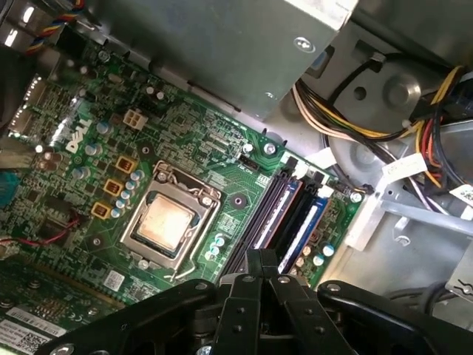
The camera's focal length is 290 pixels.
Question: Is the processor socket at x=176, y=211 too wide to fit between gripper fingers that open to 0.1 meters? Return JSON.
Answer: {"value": false}

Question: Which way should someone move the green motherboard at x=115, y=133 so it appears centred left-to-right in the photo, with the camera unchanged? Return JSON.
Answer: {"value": "right"}

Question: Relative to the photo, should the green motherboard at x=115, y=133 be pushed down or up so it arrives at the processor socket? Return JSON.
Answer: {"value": "down"}

